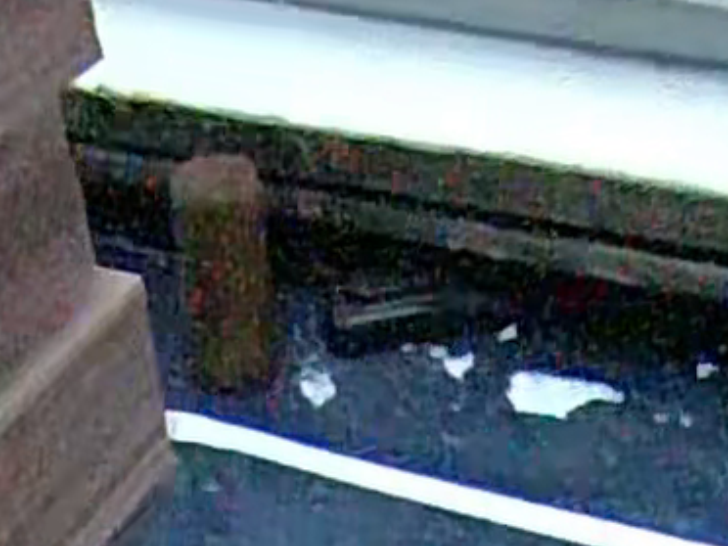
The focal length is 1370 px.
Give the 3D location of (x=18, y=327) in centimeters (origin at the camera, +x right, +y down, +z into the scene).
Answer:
(-14.4, 2.3, 59.3)

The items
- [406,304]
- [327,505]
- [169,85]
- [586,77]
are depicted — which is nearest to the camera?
[327,505]

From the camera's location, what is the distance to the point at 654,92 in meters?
0.727

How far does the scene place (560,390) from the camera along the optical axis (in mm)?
641

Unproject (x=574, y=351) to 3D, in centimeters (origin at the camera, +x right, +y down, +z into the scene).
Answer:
(9.9, 3.7, 64.0)

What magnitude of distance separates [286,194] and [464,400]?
0.129 meters

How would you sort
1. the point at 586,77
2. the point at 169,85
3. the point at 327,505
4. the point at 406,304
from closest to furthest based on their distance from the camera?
the point at 327,505, the point at 406,304, the point at 586,77, the point at 169,85

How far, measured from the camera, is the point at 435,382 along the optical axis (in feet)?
2.166

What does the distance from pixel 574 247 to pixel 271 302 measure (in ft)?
0.486

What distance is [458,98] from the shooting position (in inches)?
30.50

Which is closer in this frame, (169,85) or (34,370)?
(34,370)

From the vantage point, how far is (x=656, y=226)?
1.959ft

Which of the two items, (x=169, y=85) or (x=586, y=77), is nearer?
(x=586, y=77)

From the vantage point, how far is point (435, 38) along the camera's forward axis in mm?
742

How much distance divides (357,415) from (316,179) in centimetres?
11.4

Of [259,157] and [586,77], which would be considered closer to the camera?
[259,157]

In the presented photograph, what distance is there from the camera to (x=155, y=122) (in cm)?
63.8

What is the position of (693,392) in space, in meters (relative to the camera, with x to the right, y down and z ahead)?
(0.151, 0.055, 0.617)

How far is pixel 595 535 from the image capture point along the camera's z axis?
1.861 feet

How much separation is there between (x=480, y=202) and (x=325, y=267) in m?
0.086

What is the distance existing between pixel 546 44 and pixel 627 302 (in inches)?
6.55

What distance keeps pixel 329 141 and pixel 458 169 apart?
64mm

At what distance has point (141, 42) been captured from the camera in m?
0.817
